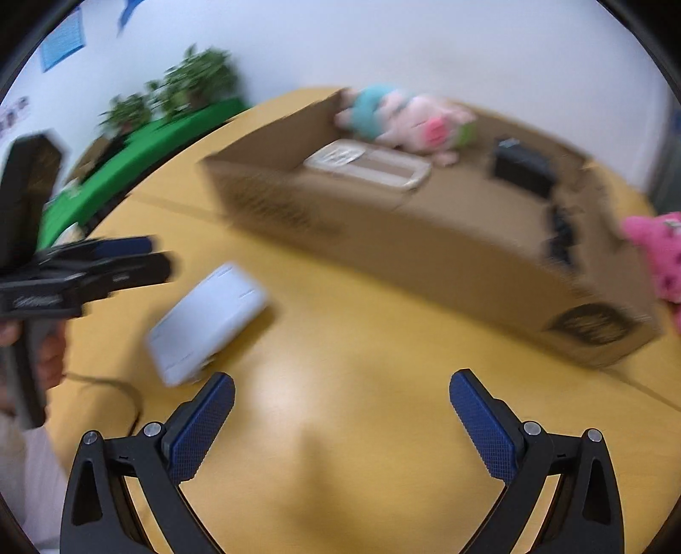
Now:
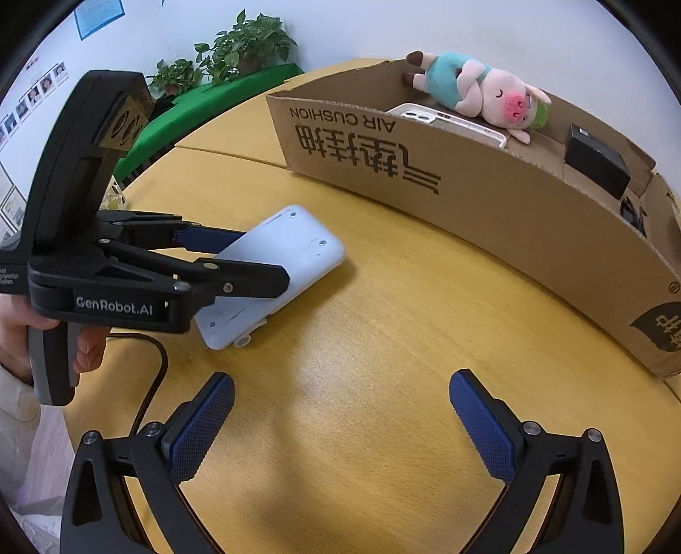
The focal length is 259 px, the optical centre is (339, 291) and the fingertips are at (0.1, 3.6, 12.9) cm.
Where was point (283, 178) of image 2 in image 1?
[222, 231]
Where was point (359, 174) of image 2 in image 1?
[282, 226]
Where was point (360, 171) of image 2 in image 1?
[282, 224]
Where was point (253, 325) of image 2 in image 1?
[204, 362]
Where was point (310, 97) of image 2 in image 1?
[234, 159]
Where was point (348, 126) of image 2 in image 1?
[263, 191]
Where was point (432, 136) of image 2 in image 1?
[328, 200]
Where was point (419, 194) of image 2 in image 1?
[332, 241]
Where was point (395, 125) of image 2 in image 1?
[298, 191]
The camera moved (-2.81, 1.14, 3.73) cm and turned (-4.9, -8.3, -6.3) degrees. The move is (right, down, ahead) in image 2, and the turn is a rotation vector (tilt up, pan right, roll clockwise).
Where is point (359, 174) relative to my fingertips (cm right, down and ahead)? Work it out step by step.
Match in image 1: (282, 226)
Lens distortion: too large to triangulate
Depth by eye ~ 19.0 cm
Right of the camera ~ 1.7 cm
Down from the camera ~ -9.3 cm
From the fingertips = (right, down, depth) - fingertips = (1.7, -9.3, 19.0) - (0.1, 3.6, 12.9) = (1.6, -12.9, 6.1) cm
Would the fingertips close on that exact spot? no
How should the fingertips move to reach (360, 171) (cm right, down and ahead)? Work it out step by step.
Match in image 1: (282, 224)
Lens distortion: too large to triangulate
Depth by eye ~ 18.7 cm
Right of the camera ~ 1.7 cm
Down from the camera ~ -9.5 cm
From the fingertips = (right, down, depth) - fingertips = (1.7, -9.5, 18.7) - (0.1, 3.6, 12.9) = (1.6, -13.1, 5.8) cm
Would the fingertips close on that exact spot? no
